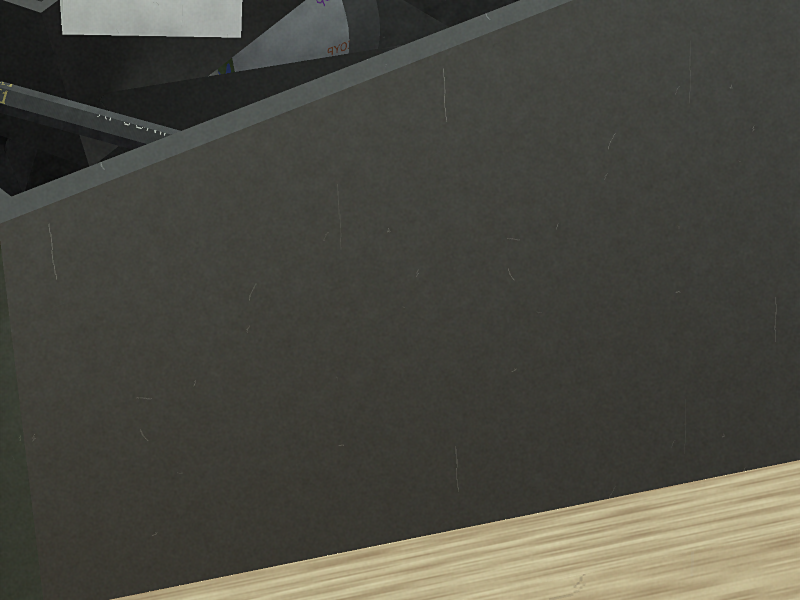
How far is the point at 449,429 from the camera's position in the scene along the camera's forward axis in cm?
93.7

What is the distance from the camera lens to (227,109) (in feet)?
3.574

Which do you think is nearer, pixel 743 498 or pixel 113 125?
pixel 743 498

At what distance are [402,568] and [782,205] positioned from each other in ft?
1.386

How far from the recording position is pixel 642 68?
3.027ft

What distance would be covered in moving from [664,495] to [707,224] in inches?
14.69

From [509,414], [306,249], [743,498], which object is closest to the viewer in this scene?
[743,498]

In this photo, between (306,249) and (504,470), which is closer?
(306,249)

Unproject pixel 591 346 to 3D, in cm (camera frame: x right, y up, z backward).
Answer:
(5.6, -1.4, -96.0)

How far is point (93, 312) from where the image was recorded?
32.93 inches

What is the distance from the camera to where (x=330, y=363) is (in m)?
0.897

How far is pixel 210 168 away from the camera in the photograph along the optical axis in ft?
2.755

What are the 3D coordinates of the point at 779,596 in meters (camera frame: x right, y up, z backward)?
(0.070, -0.054, -0.599)

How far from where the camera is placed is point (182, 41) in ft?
3.737

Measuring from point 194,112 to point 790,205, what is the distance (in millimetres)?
215

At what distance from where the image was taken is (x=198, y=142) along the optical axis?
0.836 metres

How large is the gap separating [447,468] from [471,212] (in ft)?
0.272

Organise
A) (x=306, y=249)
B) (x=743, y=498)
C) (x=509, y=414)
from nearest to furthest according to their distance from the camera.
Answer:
1. (x=743, y=498)
2. (x=306, y=249)
3. (x=509, y=414)

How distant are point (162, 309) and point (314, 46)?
1.408ft

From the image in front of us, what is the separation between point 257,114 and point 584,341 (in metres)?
0.155

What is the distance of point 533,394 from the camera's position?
953 millimetres

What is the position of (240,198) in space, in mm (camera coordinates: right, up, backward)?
(-41, 26, -851)
